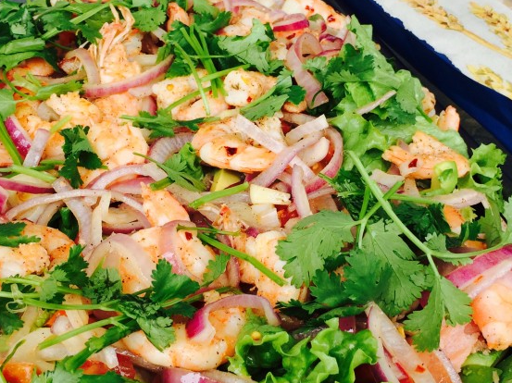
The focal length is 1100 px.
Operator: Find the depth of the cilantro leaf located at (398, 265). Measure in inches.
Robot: 19.2 in
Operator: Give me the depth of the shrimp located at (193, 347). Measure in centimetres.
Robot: 47.6 cm
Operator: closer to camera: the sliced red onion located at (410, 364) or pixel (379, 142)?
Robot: the sliced red onion located at (410, 364)
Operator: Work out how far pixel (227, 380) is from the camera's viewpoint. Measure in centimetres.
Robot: 47.6 cm
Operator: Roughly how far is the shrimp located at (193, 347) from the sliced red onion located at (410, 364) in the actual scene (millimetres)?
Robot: 95 mm
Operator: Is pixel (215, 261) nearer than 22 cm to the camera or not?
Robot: no
